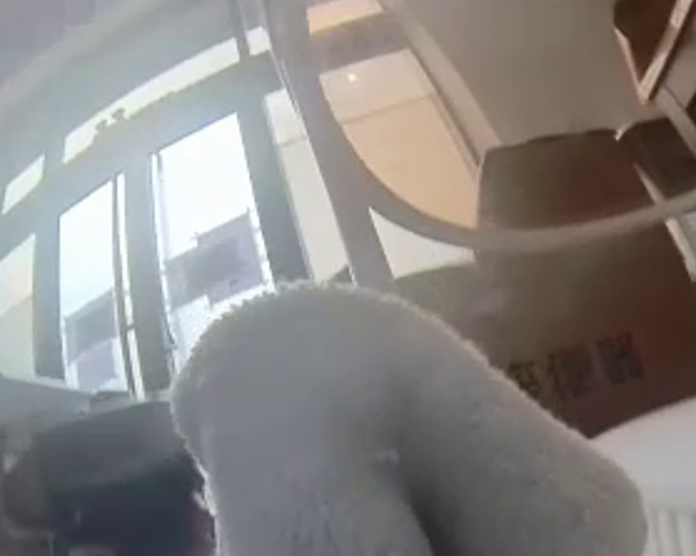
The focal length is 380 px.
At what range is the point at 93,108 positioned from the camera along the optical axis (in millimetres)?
2938

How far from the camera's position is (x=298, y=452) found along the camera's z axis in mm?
64

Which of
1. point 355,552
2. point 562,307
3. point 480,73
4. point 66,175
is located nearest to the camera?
point 355,552

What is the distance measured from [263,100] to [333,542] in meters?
2.647

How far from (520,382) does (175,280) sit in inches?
74.63

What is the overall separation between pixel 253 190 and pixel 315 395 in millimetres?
2156

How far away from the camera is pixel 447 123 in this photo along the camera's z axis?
2.082 meters

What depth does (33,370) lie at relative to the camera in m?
1.975

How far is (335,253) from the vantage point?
6.119 ft

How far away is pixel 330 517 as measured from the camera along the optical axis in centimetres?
5.8

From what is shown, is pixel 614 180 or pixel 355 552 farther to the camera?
pixel 614 180

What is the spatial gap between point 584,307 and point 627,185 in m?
0.271

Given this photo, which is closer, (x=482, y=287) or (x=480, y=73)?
(x=482, y=287)

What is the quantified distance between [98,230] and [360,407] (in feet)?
9.034

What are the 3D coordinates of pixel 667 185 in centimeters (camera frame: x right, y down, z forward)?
(65.3, -24.6, 68.3)

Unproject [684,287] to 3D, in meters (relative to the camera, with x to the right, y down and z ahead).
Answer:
(0.535, -0.027, 0.497)

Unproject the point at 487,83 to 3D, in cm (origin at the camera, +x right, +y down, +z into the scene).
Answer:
(60.3, -91.5, 170.0)

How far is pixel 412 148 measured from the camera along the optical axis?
2.063m

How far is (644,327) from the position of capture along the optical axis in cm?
47.8

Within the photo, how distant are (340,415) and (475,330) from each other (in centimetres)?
49.2

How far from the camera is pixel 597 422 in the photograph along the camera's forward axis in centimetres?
42.9

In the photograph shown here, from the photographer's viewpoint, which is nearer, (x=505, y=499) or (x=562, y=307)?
(x=505, y=499)

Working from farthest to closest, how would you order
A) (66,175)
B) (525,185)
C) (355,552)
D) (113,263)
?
(66,175) > (113,263) > (525,185) > (355,552)
